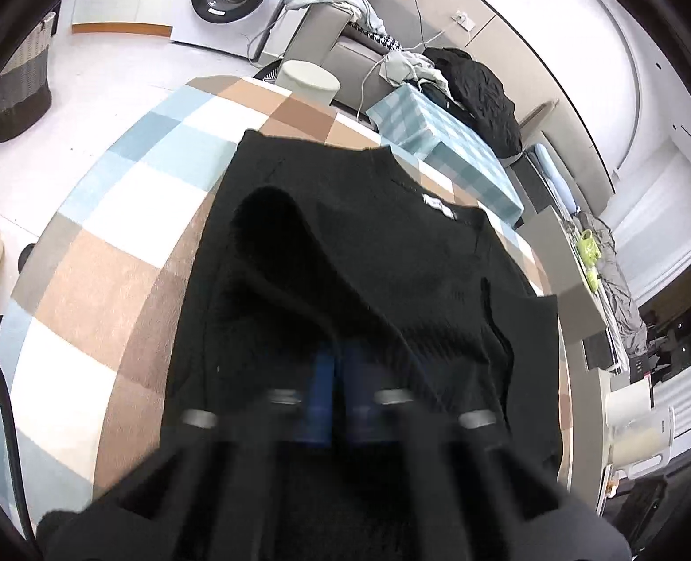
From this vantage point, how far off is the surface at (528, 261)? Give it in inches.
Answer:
It's about 18.4 inches away.
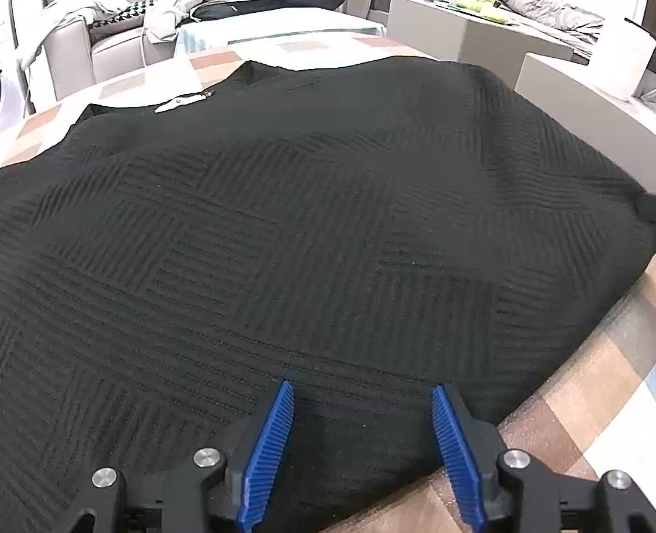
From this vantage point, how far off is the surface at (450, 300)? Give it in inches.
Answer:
It's about 6.0 inches away.
